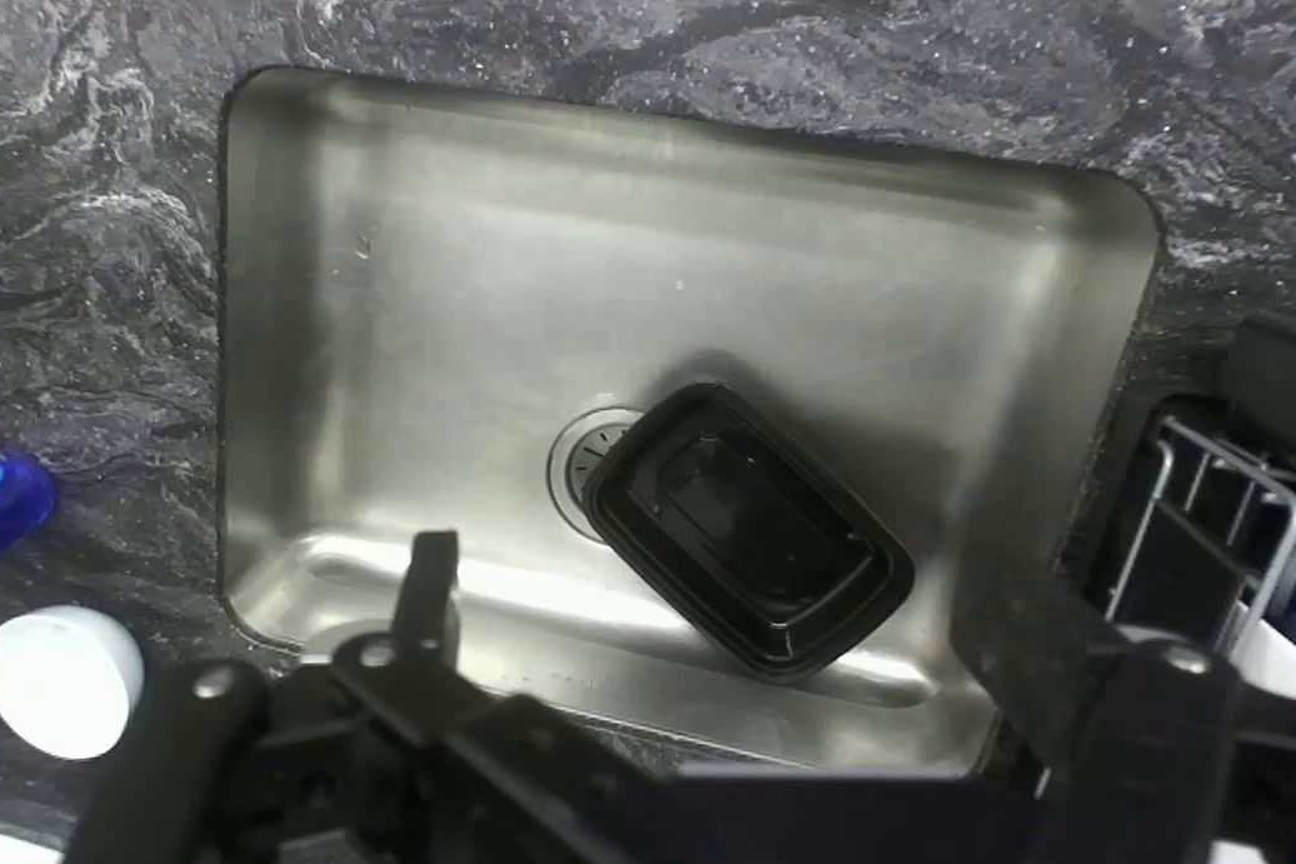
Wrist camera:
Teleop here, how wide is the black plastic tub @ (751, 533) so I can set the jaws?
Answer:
Approx. 14.5 centimetres
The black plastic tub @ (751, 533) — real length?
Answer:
Approx. 22.5 centimetres
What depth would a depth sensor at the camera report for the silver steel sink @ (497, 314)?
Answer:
Approx. 69.7 centimetres
